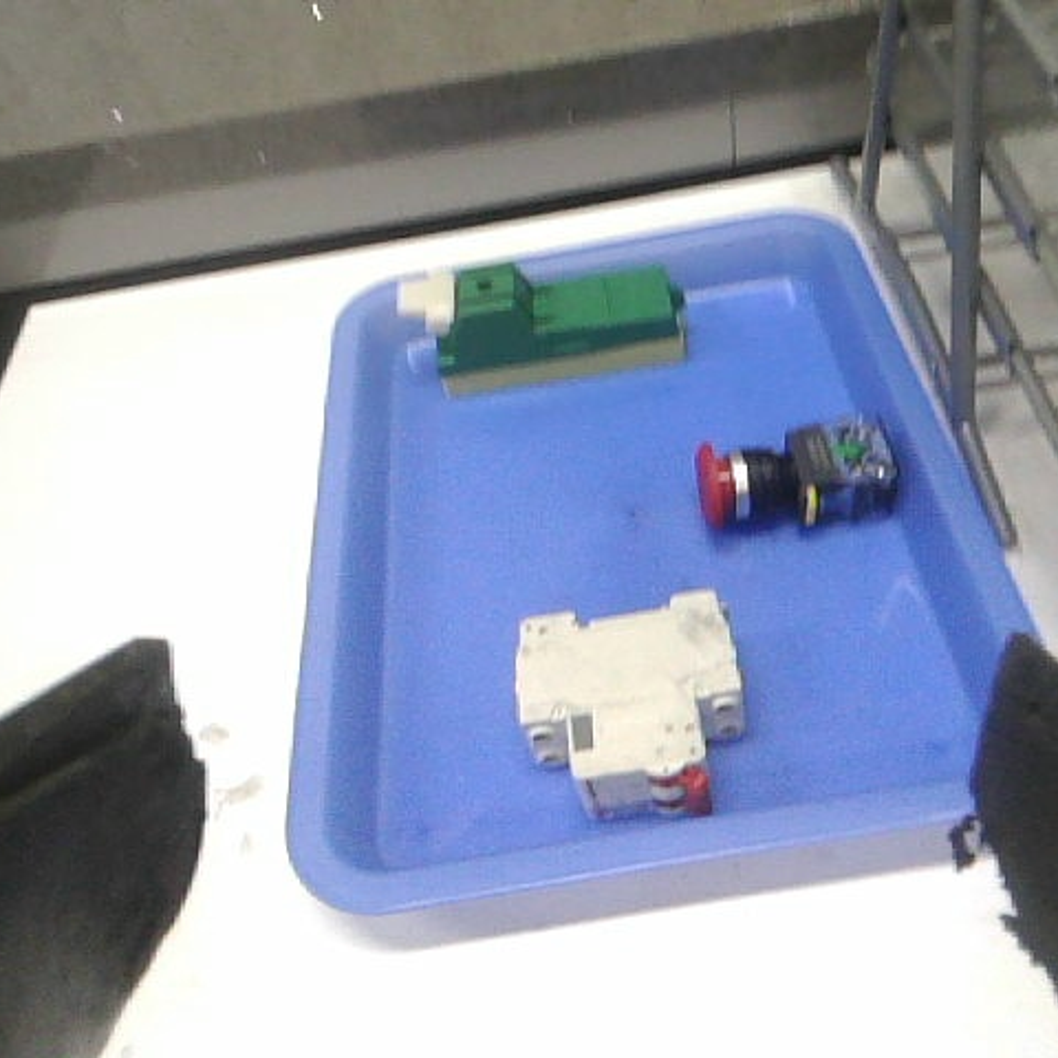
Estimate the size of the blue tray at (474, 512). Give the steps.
True size ≈ 25.9 cm
Opposite edges: (309, 606), (975, 499)
Size in the image = √((975 − 309)² + (606 − 499)²) = 675 px
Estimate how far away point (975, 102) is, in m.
0.37
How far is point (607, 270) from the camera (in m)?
0.54
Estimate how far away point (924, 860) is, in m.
0.35
